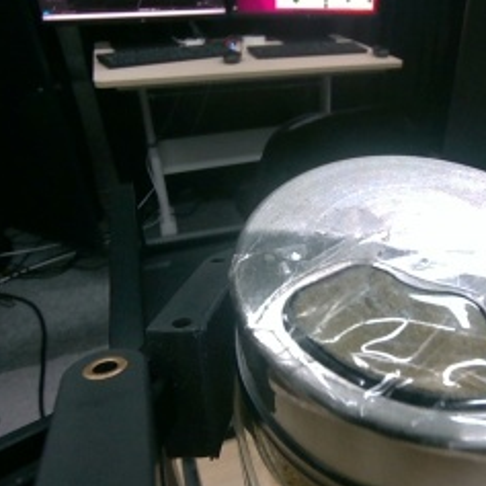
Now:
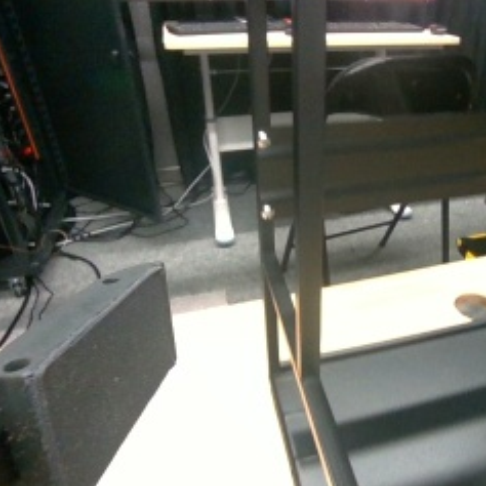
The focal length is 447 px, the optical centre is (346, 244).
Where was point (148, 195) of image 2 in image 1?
[89, 225]
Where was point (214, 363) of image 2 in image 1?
out of view
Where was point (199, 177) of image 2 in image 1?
[144, 201]
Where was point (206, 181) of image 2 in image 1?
[151, 203]
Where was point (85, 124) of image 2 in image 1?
[14, 157]
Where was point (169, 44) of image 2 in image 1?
[99, 80]
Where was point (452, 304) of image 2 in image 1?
hidden
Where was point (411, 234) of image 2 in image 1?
hidden
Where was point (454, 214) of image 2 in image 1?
hidden
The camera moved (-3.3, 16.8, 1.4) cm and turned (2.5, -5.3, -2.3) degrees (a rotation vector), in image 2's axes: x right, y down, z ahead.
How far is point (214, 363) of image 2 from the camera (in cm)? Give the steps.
Same point in image 1: out of view, so can't triangulate
Depth ≈ 37.2 cm
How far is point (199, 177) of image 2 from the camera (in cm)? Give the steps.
Same point in image 1: (144, 201)
Lens distortion: small
With the camera's turn undone = (144, 201) rotated by (-2.5, 5.3, 2.3) degrees = (194, 215)
Disparity in y = 215 - 177 = 38 px
Pixels from centre = 215 - 244 = -29 px
Depth = (focal length × move down - pixels from centre × move ahead) / disparity = (447 × 16.8 - (-29) × 1.4) / 38 = (7509.6 - (-40.6)) / 38 = 7550.2 / 38 = 198.7 cm
